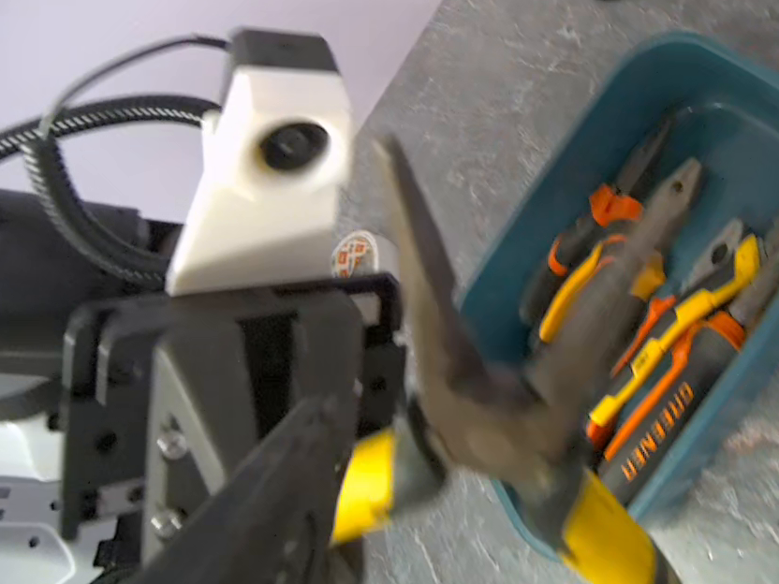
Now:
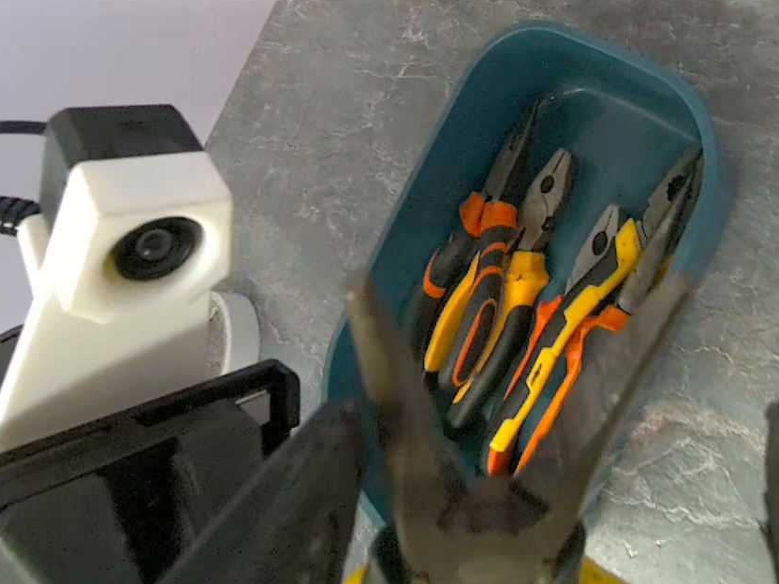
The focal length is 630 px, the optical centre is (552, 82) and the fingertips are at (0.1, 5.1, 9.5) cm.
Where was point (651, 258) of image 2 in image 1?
[768, 277]
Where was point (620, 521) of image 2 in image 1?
[703, 523]
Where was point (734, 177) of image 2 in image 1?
out of view
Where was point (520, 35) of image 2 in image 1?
[667, 45]
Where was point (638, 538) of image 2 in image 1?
[719, 544]
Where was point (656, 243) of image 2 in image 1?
[776, 264]
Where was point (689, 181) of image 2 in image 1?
out of view
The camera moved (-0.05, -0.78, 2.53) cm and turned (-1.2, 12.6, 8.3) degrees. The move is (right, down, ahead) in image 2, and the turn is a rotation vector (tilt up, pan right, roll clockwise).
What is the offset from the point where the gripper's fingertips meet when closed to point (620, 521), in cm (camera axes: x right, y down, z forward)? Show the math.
Match in image 1: (703, 523)
Lens distortion: small
Without the rotation = (703, 523) rotated by (1.2, -12.6, -8.3) degrees = (619, 473)
Disparity in y = 473 − 521 = -48 px
Pixels from centre = 473 − 82 = 391 px
Depth = (focal length × move down − pixels from centre × move ahead) / disparity = (630 × (-0.78) − 391 × 2.53) / (-48) = (-491.4 − 989.23) / (-48) = -1480.63 / (-48) = 30.8 cm
Right of the camera ≈ 3.3 cm
Down from the camera ≈ 20.1 cm
From the fingertips = (right, down, depth) − fingertips = (3.3, 20.1, 30.8) − (0.1, 5.1, 9.5) = (3.2, 15.0, 21.3) cm
Between the fingers? no
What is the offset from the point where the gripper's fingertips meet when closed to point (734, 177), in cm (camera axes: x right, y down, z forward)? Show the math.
Match in image 1: out of view, so can't triangulate
Depth by eye ≈ 32.9 cm
Right of the camera ≈ 9.5 cm
Down from the camera ≈ 4.6 cm
From the fingertips = (right, down, depth) − fingertips = (9.5, 4.6, 32.9) − (0.1, 5.1, 9.5) = (9.4, -0.5, 23.4) cm
Between the fingers? no
